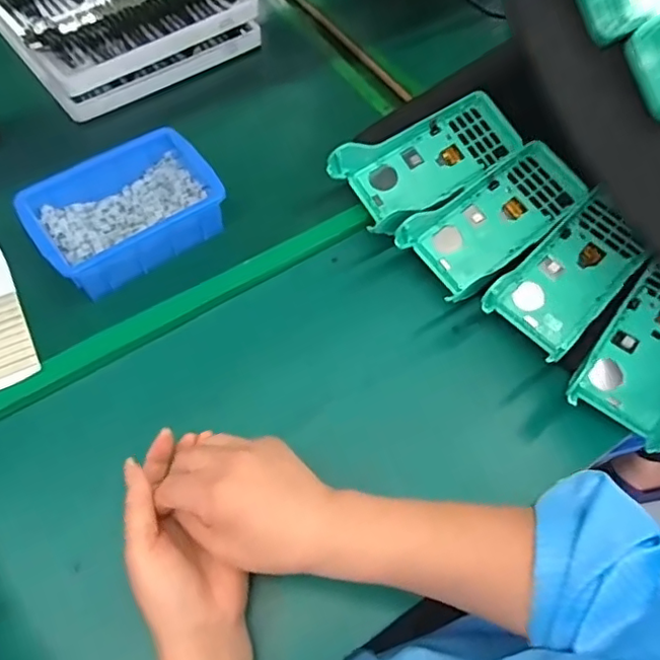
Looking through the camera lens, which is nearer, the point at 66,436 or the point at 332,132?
the point at 66,436

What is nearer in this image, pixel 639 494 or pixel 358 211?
pixel 358 211

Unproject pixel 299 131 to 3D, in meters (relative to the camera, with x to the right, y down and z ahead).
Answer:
(-0.037, -0.242, 0.704)

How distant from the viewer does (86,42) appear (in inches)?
22.44

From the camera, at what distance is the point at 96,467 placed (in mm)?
452

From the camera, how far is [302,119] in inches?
27.53

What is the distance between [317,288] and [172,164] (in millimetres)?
171

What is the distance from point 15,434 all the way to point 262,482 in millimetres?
206

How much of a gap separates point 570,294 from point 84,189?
43.3 centimetres

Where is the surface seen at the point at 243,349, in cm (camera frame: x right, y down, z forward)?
(-8.0, 1.8, 53.2)

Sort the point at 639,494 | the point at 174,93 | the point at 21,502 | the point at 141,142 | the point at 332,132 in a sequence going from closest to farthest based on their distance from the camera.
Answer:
1. the point at 21,502
2. the point at 141,142
3. the point at 174,93
4. the point at 332,132
5. the point at 639,494

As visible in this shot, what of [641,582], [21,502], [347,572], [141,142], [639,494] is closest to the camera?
[641,582]

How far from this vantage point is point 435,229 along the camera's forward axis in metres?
0.524

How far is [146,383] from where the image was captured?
48.8cm

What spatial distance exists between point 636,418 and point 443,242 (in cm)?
22.0

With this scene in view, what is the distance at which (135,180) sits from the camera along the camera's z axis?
1.721ft

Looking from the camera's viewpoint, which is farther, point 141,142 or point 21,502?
point 141,142

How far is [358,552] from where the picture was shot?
0.353 metres

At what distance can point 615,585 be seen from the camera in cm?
31.1

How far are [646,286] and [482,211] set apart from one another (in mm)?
156

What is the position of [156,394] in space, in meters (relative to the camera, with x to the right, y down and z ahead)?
(-0.147, 0.055, 0.491)

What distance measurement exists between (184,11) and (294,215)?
245 millimetres

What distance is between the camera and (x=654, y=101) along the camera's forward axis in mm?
440
